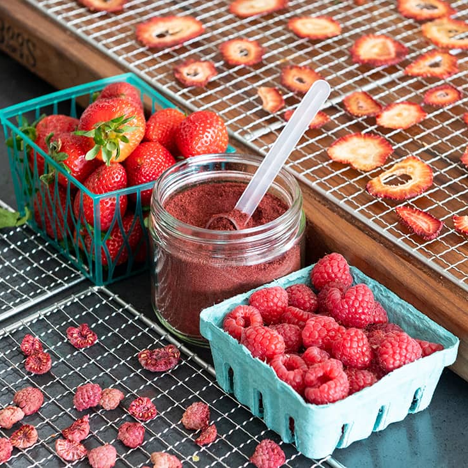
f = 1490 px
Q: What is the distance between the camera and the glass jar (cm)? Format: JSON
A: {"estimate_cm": 78.0}
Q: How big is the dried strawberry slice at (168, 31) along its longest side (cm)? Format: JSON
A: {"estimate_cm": 4.5}
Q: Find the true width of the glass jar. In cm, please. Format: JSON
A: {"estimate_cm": 7.8}
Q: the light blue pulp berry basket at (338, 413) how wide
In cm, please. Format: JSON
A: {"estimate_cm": 11.0}
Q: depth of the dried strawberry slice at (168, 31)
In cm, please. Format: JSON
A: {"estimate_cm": 100.5}
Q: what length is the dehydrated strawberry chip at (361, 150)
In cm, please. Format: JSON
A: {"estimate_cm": 3.9}
